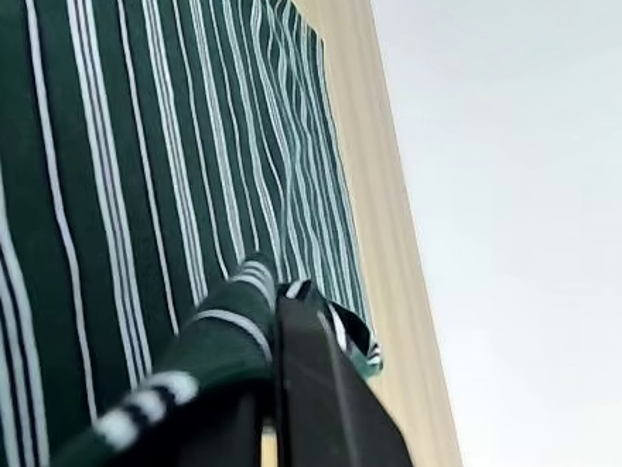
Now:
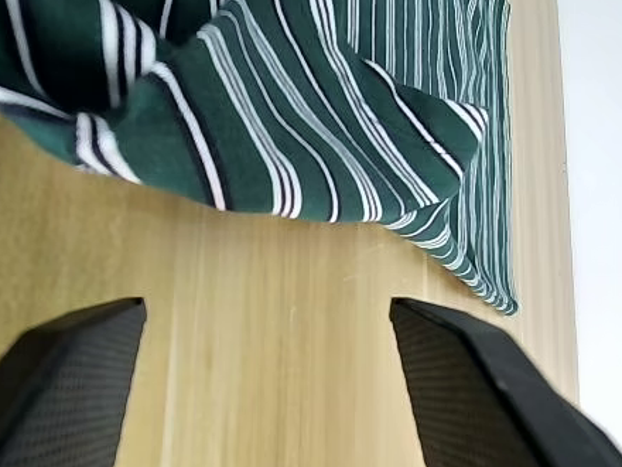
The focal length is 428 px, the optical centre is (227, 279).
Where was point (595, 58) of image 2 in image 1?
[390, 103]
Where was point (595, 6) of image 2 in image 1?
[384, 55]
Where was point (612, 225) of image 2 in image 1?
[426, 254]
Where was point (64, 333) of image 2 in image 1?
on the gripper
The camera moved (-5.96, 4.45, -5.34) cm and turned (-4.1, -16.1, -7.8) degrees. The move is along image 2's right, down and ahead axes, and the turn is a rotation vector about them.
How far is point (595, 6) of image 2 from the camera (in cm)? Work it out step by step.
Match in image 1: (384, 55)
Lens distortion: too large to triangulate
Estimated depth ≈ 58.2 cm
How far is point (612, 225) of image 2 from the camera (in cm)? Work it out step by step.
Match in image 1: (426, 254)
Lens distortion: small
Without the rotation = (426, 254) rotated by (4.1, 16.1, 7.8) degrees = (605, 257)
Shift in y = 257 - 225 = 32 px
Pixels from centre = 257 - 279 = -22 px
Depth = (focal length · move down - pixels from centre · move ahead) / shift = (428 · 4.45 - (-22) · (-5.34)) / 32 = (1904.6 - 117.48) / 32 = 1787.12 / 32 = 55.8 cm
